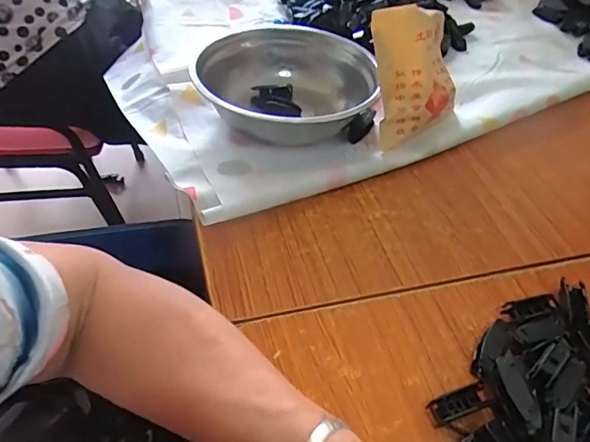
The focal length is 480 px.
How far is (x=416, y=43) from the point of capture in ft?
1.539

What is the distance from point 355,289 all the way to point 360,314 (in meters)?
0.023

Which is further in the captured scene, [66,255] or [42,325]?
[66,255]

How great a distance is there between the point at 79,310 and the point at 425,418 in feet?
0.785

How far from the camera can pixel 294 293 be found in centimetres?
38.9

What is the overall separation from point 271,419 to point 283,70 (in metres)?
0.445

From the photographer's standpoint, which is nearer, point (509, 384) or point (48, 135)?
point (509, 384)

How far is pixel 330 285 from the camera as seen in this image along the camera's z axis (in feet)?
1.307

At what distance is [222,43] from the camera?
0.560 m

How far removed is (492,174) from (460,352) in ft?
0.731

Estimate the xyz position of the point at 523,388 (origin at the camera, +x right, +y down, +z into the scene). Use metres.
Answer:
(0.153, 0.112, 0.319)

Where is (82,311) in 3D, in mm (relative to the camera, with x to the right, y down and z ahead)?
(-128, 54, 286)

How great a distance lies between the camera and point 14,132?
0.829 m

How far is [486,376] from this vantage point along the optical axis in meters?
0.345

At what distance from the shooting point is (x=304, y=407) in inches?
9.94

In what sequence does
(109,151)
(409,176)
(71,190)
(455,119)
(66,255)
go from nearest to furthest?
(66,255) < (409,176) < (455,119) < (71,190) < (109,151)

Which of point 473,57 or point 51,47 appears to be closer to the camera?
point 473,57

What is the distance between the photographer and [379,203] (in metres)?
0.472

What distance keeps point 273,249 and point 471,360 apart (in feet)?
0.598

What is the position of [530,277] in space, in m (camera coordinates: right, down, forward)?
(0.209, 0.050, 0.422)

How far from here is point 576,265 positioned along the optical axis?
0.437 m

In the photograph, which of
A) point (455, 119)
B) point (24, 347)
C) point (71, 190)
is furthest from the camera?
point (71, 190)

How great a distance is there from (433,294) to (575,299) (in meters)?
0.118
